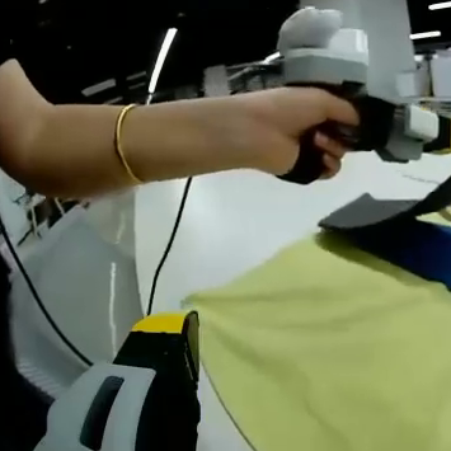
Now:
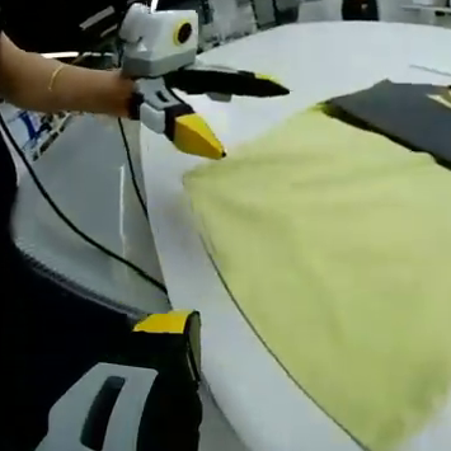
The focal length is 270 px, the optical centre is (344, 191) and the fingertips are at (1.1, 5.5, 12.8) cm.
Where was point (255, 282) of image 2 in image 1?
[269, 429]
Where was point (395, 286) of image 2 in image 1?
[407, 430]
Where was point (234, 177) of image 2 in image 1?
[234, 312]
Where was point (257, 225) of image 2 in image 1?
[263, 369]
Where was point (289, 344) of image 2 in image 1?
out of view
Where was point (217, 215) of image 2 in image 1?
[222, 351]
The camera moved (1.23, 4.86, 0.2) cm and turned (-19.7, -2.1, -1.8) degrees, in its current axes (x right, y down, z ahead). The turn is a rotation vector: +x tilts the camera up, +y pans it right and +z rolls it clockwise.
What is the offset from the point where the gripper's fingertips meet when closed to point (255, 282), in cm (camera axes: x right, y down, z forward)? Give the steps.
Match in image 1: (269, 429)
Lens distortion: too large to triangulate
Depth by eye ~ 19.5 cm
Right of the camera ~ -6.9 cm
Down from the camera ~ 7.1 cm
Offset = (right, down, depth) - fingertips = (-6.9, 7.1, 19.5) - (1.1, 5.5, 12.8) = (-8.0, 1.6, 6.7) cm
If I closed now, would that point be between the fingertips? no
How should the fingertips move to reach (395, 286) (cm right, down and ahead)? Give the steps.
Match in image 1: (407, 430)
Lens distortion: too large to triangulate
Depth by eye ~ 17.4 cm
Right of the camera ~ 3.5 cm
Down from the camera ~ 6.5 cm
Offset = (right, down, depth) - fingertips = (3.5, 6.5, 17.4) - (1.1, 5.5, 12.8) = (2.4, 1.0, 4.6) cm
If I closed now, would that point be between the fingertips? no
